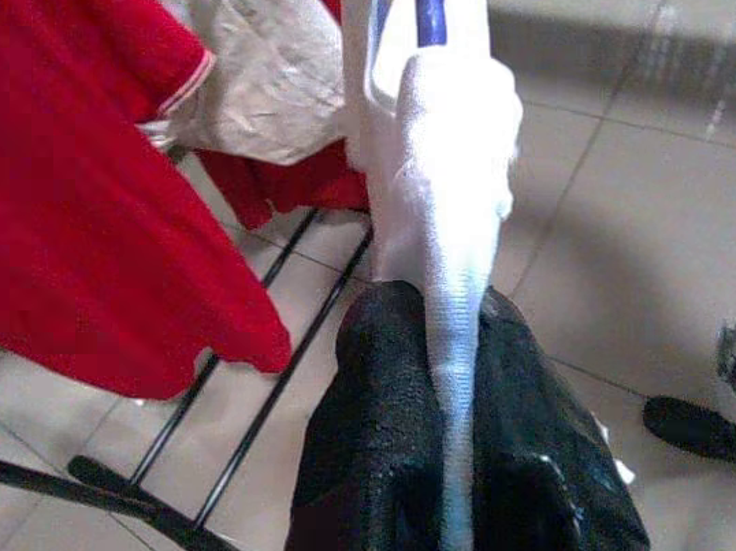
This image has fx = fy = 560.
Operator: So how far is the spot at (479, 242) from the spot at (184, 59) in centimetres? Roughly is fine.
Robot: About 41 cm.
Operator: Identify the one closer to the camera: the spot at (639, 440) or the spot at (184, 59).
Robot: The spot at (184, 59).
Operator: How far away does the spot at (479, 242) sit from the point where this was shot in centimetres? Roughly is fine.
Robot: About 7 cm.
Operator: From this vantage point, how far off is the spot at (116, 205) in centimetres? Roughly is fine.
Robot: About 52 cm.
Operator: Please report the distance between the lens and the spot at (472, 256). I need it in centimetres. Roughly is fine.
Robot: About 7 cm.
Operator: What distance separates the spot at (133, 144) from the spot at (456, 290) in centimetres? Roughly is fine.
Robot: About 48 cm.
